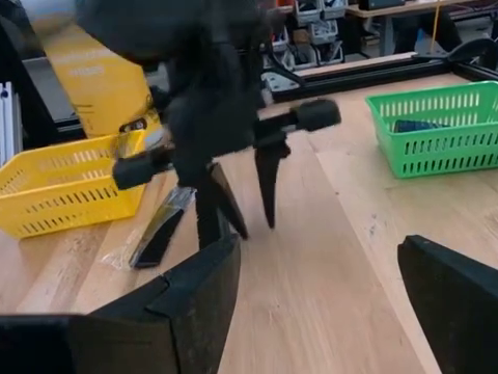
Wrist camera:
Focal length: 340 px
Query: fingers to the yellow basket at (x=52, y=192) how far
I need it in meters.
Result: 0.303 metres
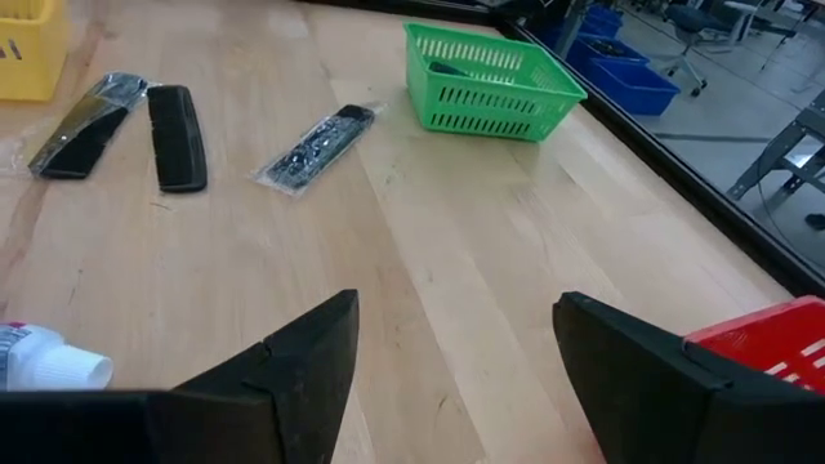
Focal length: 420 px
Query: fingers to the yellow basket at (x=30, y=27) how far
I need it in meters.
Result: 0.304 metres
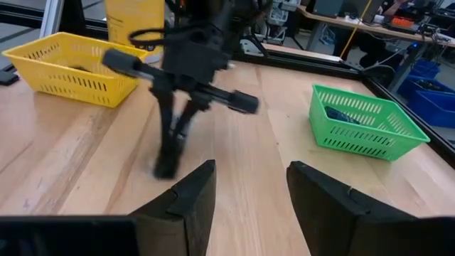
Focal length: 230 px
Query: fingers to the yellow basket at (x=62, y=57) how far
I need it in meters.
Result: 0.429 metres
